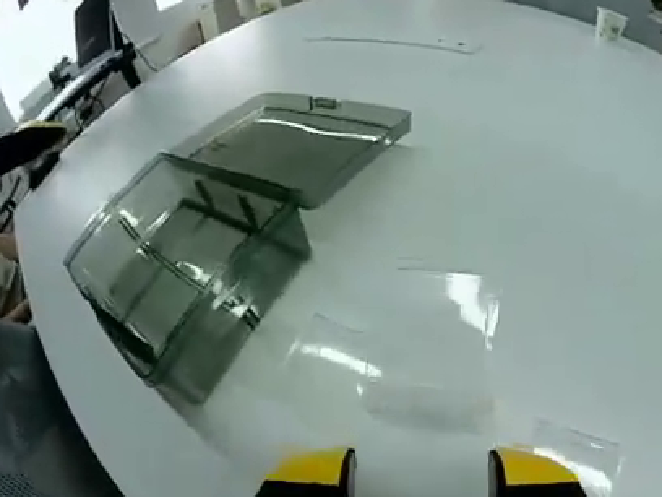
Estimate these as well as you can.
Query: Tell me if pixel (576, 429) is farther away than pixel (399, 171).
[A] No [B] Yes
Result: A
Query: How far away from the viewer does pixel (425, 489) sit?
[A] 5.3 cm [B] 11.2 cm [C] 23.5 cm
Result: B
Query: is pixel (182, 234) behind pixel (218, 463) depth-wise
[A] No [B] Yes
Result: B
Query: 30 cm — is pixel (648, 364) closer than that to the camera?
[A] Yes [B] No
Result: A
